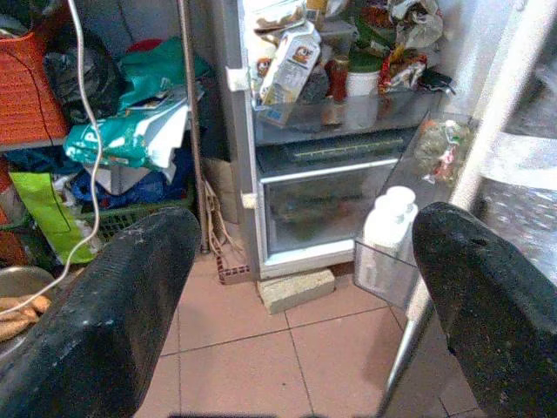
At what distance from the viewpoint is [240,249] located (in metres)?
1.018

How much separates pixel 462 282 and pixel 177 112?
0.799 m

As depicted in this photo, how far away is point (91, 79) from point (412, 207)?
0.665m

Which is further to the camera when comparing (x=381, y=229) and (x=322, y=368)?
(x=322, y=368)

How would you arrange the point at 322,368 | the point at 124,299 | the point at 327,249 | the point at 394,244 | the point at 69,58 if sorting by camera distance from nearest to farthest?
the point at 124,299
the point at 394,244
the point at 69,58
the point at 322,368
the point at 327,249

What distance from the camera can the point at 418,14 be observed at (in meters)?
0.751

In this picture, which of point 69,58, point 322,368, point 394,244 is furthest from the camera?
point 322,368

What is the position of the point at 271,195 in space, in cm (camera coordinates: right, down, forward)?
(-2.5, -2.5, 79.0)

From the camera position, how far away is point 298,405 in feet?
2.557

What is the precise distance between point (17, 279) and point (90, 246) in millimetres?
207

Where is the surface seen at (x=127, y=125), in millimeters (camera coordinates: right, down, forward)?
(-328, -171, 742)

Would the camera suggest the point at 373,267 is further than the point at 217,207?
No

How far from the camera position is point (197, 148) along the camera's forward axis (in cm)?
85.8

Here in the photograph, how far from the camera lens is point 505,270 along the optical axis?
0.219 ft

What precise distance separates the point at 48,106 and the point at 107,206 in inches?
10.85

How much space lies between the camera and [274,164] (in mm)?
807

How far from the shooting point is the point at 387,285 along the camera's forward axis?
479 mm

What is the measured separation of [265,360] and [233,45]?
0.690 meters

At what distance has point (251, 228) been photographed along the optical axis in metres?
0.819

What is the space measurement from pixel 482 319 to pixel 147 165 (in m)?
0.755

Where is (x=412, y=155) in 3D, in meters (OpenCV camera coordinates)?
(0.258, -0.103, 0.708)

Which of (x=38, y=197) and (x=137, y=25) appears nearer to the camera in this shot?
(x=38, y=197)

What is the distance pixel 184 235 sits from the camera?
0.093 metres
